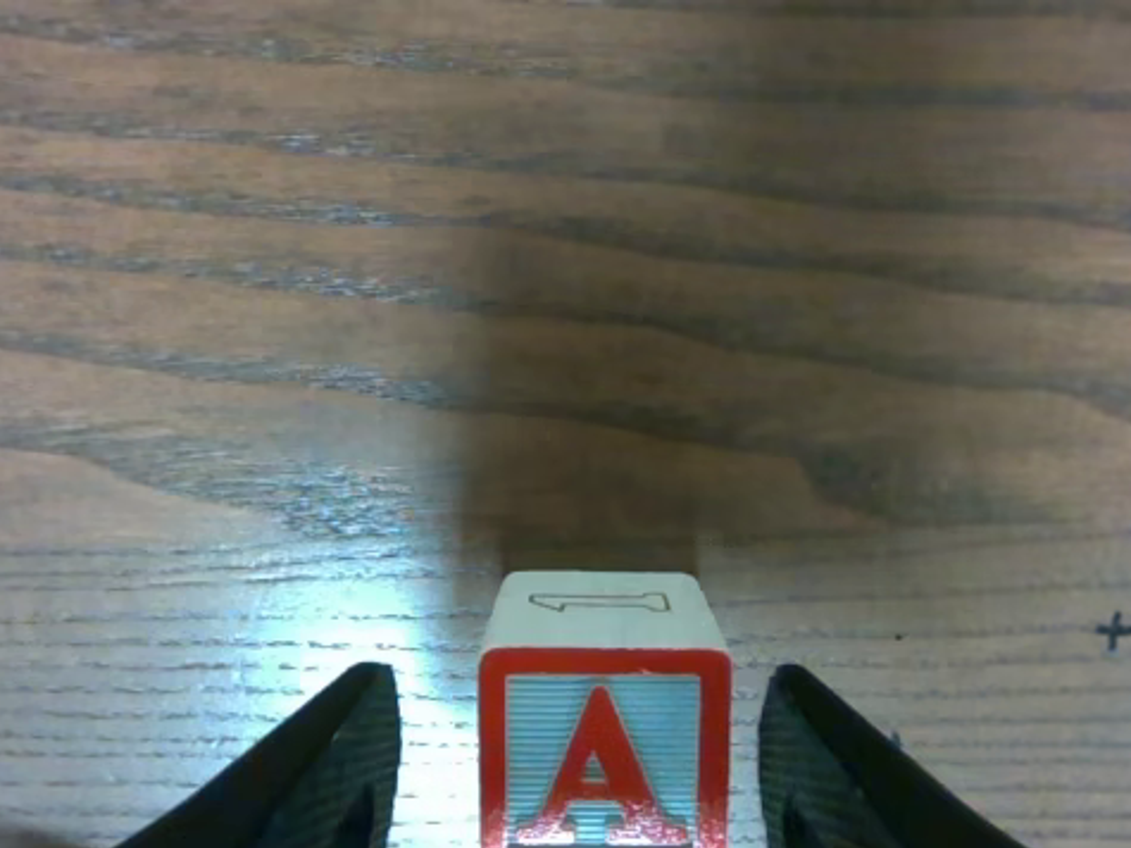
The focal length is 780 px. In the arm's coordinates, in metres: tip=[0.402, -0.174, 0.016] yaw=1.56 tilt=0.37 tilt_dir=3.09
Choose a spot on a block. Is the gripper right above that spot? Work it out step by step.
Block: at (603, 744)
Going straight down, the gripper lands at: (563, 702)
Offset right in the image: about 0.005 m
Offset up in the image: about -0.002 m
Image right, in the arm's axes = (cos(yaw), sin(yaw)) = (cos(1.56), sin(1.56)) = (0.011, 1.000)
Image up, in the arm's axes = (-sin(yaw), cos(yaw)) = (-1.000, 0.011)
Move = offset right * image right + offset up * image up = 0.005 * (0.011, 1.000) + (-0.002) * (-1.000, 0.011) = (0.002, 0.005) m
Target = tip + move = (0.402, -0.174) + (0.002, 0.005) = (0.404, -0.169) m
Length of the move = sqrt(0.002^2 + 0.005^2) = 0.005 m
Lined up (within 0.02 m)? 0.005 < 0.02, so yes
